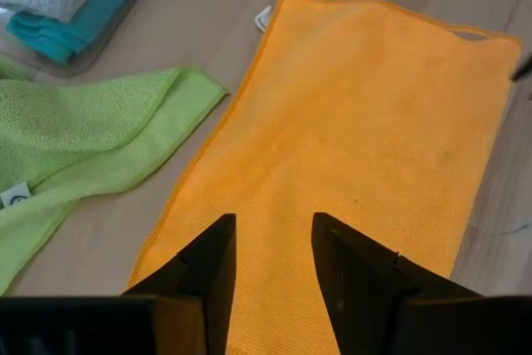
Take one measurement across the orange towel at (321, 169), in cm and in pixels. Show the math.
Real size ≈ 20.1 cm
Edge pixels: (222, 117), (460, 243)
Size in the image = √((460 - 222)² + (243 - 117)²) = 269 px
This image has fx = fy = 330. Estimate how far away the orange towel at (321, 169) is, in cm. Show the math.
Depth = focal length · real size / size in the image = 330 · 20.1 / 269 = 24.7 cm
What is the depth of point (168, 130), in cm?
27.6
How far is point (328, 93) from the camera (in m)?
0.275
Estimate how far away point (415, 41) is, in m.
0.279
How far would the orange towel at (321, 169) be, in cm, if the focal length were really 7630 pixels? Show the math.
Depth = focal length · real size / size in the image = 7630 · 20.1 / 269 = 570.1 cm
